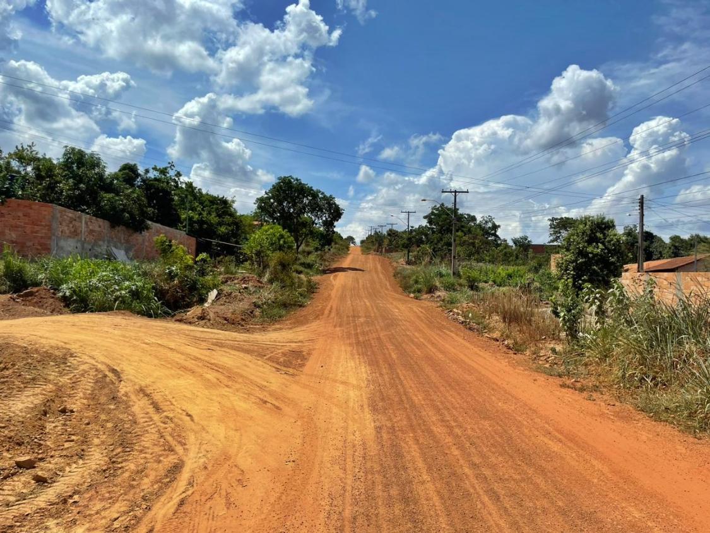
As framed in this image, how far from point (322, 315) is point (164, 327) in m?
6.31

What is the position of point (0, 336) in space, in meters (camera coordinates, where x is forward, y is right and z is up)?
(6.12, -5.48, -1.09)

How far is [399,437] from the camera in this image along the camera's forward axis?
4656 millimetres

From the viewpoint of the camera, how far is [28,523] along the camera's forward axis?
2854mm

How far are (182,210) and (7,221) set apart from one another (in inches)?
663

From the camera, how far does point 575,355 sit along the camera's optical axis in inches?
321

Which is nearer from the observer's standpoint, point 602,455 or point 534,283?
point 602,455

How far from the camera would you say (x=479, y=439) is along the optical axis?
463cm

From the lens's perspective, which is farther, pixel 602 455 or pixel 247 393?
pixel 247 393

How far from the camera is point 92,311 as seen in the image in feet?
36.1

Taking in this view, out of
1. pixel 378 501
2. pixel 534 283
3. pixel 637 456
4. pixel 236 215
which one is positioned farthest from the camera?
pixel 236 215

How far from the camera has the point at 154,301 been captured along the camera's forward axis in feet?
40.5

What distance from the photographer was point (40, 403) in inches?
175

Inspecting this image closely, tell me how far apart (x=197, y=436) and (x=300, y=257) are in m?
37.0

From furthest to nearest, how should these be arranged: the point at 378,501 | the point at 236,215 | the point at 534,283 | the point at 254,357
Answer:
the point at 236,215
the point at 534,283
the point at 254,357
the point at 378,501

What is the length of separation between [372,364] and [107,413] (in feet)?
15.4

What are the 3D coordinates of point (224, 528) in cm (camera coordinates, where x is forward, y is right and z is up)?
(300, -98, -199)

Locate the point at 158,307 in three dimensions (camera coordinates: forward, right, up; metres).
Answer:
(12.25, -6.09, -1.28)

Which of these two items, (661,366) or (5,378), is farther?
(661,366)

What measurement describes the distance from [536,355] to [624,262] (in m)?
4.70

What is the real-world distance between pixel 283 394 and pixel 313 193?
3288cm

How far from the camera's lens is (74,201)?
17.8 meters

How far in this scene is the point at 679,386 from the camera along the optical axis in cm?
571
